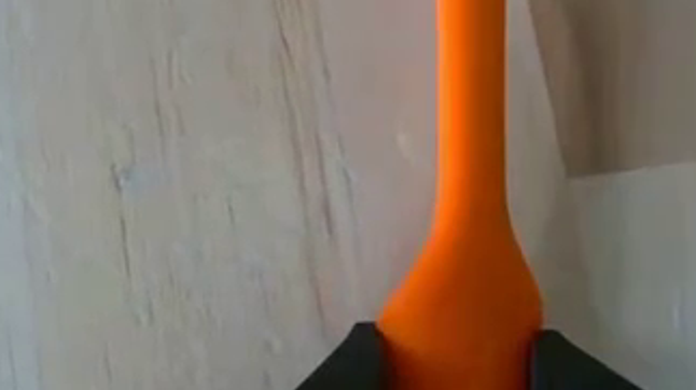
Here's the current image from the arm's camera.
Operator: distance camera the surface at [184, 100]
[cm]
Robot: approximately 11.7 centimeters
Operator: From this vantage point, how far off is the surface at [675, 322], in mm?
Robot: approximately 113 millimeters
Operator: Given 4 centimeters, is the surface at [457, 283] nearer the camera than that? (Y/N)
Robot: N
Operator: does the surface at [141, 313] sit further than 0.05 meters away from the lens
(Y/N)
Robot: Y
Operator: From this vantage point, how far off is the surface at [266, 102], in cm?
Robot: approximately 11.7 centimeters
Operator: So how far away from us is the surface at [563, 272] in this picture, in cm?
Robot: approximately 11.4 centimeters
